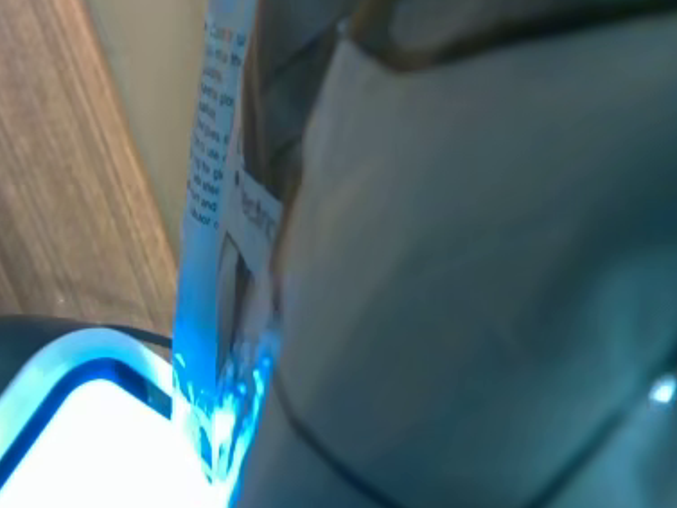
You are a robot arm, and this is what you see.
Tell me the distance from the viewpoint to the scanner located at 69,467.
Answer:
15.2 cm.
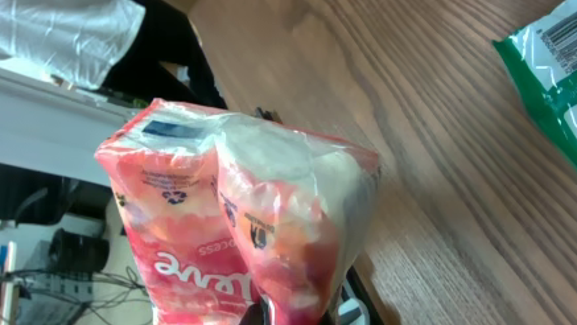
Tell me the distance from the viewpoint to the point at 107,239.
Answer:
295.7 cm.
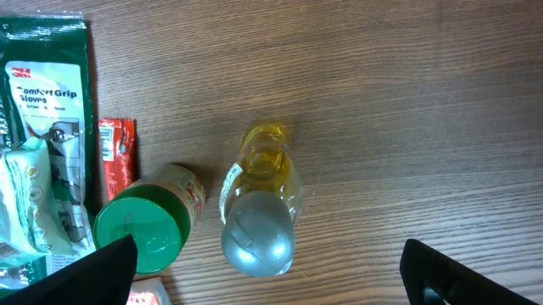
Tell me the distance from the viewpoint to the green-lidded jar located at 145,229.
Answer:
20.1 cm.
